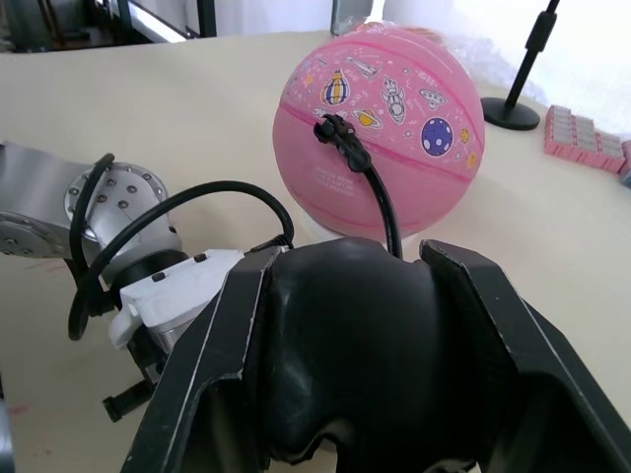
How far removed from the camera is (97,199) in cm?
22.1

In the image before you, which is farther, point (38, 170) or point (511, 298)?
point (38, 170)

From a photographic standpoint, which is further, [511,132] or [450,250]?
[511,132]

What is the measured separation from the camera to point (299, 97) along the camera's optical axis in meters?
0.267

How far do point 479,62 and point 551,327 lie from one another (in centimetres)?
67.3

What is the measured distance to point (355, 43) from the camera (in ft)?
0.873

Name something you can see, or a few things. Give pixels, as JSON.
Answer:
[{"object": "needle", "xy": [327, 125]}]

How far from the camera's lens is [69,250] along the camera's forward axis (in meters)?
0.232

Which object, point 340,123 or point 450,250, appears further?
point 340,123

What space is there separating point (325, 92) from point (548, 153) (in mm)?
404

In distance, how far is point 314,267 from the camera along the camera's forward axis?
7.1 cm

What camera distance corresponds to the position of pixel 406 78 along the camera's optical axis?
0.826 ft

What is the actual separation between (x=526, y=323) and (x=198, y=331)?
53 millimetres

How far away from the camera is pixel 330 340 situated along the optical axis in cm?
6.4

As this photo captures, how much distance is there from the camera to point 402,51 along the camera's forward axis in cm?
26.2

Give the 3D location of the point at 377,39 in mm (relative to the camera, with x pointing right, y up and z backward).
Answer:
(41, 135, -267)

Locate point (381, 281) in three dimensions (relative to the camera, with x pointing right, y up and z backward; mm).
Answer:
(11, -9, -70)

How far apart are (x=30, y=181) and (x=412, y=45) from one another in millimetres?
259
